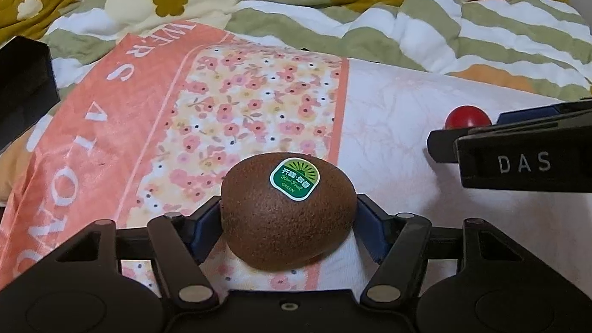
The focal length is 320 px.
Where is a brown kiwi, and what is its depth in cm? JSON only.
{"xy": [270, 230], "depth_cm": 12.0}
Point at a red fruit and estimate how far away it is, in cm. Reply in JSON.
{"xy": [465, 116], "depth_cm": 17.0}
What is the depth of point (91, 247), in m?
0.081
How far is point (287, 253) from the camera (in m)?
0.124
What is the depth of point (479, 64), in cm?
46.3
